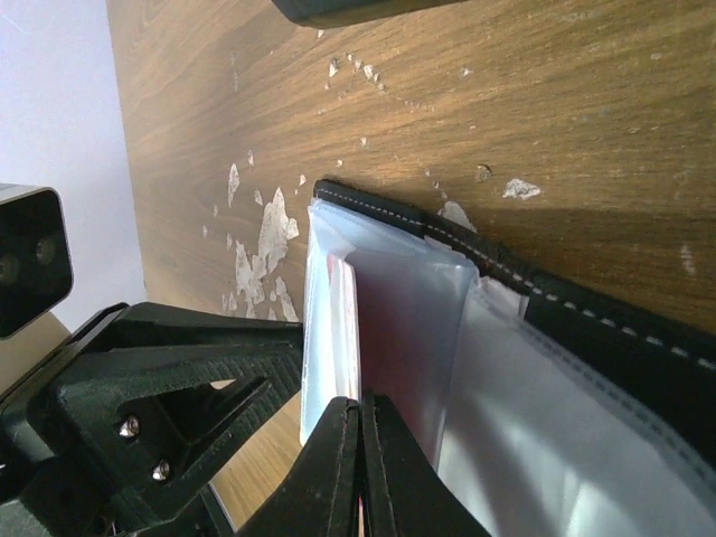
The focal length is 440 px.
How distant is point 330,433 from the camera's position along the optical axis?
74 mm

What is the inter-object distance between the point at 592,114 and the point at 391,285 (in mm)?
55

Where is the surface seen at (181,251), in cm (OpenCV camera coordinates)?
(-14.9, -1.6, 36.5)

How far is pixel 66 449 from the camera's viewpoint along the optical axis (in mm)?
138

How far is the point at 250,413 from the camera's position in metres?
0.16

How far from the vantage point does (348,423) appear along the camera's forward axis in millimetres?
80

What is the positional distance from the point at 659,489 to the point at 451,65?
0.09m

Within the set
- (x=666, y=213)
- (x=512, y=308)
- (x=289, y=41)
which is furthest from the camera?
(x=289, y=41)

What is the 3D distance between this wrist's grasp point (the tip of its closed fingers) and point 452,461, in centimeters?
2.8

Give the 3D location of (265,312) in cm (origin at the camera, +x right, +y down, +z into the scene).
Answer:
(-4.7, 2.1, 22.1)

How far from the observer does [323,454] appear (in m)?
0.07

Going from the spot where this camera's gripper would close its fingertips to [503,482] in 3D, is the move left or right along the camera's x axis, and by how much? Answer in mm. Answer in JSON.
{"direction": "right", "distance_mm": 30}

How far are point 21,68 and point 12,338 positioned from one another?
1.827 feet

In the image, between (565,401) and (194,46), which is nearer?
(565,401)

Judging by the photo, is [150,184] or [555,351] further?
[150,184]

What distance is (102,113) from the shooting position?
1.894 ft

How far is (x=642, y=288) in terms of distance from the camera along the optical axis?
72 millimetres

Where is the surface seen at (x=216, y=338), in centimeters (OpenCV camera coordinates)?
(-5.5, 2.6, 16.8)

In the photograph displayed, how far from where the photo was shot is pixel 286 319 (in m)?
0.20

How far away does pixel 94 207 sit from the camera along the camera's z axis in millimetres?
590

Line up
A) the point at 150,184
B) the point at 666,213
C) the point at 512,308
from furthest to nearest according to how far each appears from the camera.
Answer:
the point at 150,184 > the point at 512,308 > the point at 666,213

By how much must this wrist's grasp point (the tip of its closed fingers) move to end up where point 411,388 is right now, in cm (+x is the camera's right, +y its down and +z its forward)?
(1.2, -0.4, 1.3)

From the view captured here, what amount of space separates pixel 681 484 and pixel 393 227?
0.08 meters

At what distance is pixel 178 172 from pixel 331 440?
314 mm

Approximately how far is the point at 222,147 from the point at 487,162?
0.605 feet

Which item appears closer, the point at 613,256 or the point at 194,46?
the point at 613,256

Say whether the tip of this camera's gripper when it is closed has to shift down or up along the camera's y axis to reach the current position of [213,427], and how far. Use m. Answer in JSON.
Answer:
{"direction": "down", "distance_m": 0.027}
